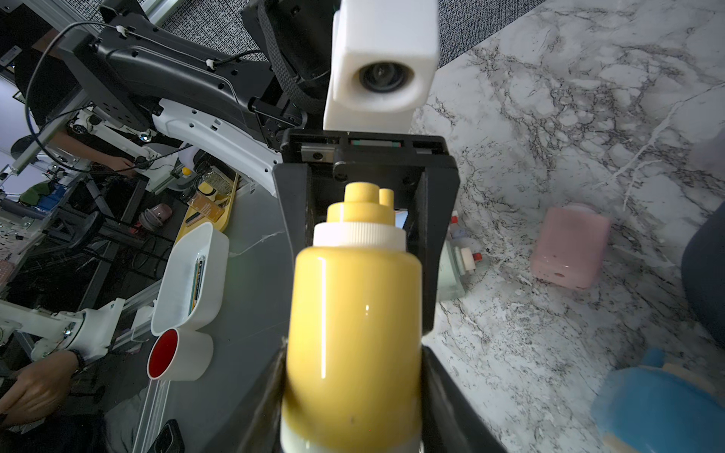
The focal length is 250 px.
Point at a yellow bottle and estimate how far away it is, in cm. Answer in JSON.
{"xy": [351, 403], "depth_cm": 7.5}
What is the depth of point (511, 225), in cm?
36.7
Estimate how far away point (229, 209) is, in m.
0.743
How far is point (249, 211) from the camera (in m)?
0.722
